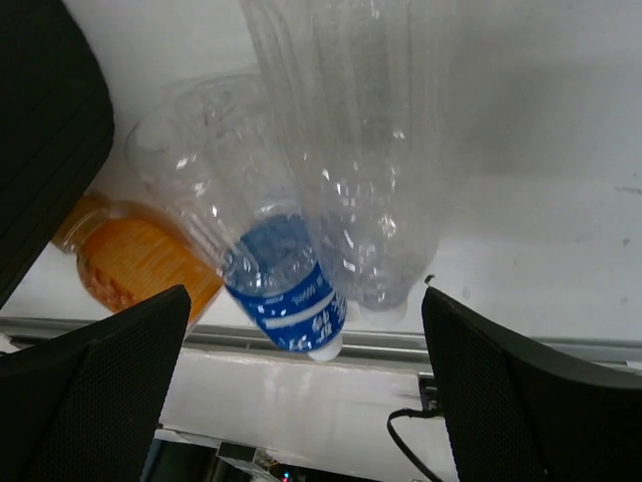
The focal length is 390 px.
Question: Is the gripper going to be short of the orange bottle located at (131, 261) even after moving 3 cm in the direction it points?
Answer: Yes

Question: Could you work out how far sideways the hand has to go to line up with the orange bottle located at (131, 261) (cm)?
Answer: Left by 11.7 cm

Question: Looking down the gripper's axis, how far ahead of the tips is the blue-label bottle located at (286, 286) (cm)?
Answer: 3.8 cm

